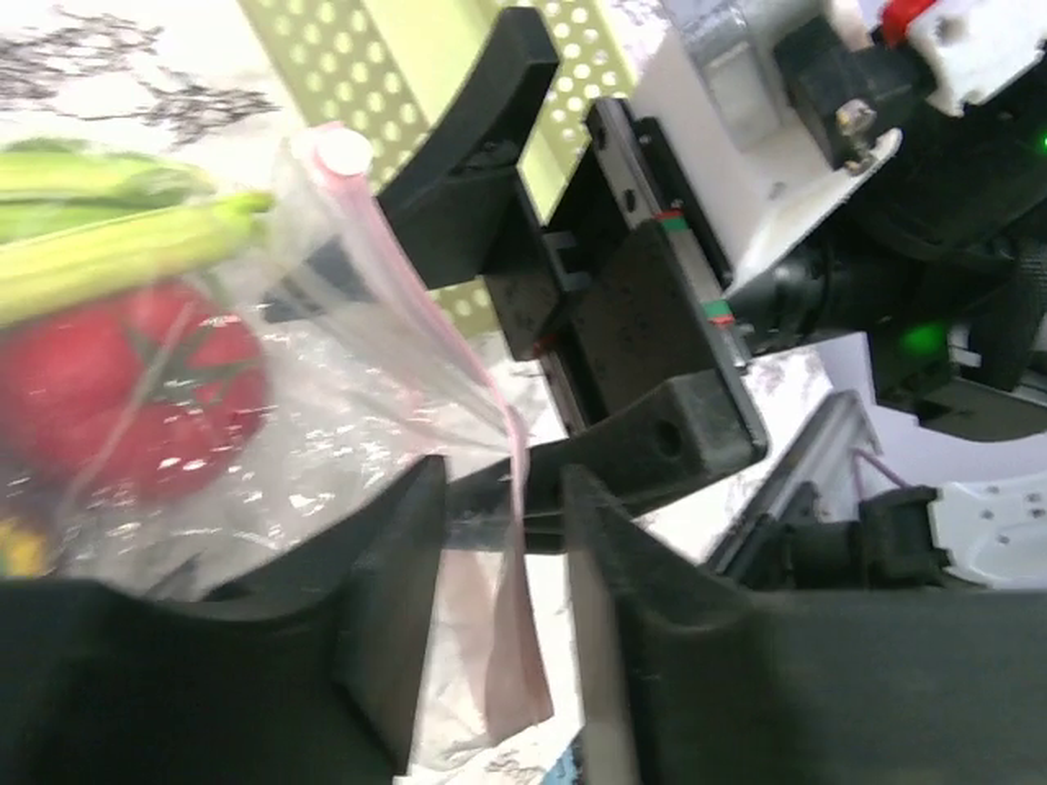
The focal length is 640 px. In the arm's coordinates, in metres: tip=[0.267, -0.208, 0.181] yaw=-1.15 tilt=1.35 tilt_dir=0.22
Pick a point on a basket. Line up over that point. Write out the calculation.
Basket: at (380, 66)
Where the gripper would land: (240, 560)
Offset right in the picture ≈ -0.003 m
Offset up in the picture ≈ 0.208 m
Picture right, in the arm's axes = (cos(yaw), sin(yaw)) = (cos(-1.15), sin(-1.15)) = (0.408, -0.913)
Picture up, in the arm's axes = (-sin(yaw), cos(yaw)) = (0.913, 0.408)
Move = offset right × picture right + offset up × picture up = -0.003 × (0.408, -0.913) + 0.208 × (0.913, 0.408) = (0.189, 0.088) m
New position = tip + move = (0.267, -0.208) + (0.189, 0.088) = (0.456, -0.120) m
Length of the move = √(0.189² + 0.088²) = 0.208 m
Lined up already (within 0.02 m)? 0.208 ≥ 0.02, so no
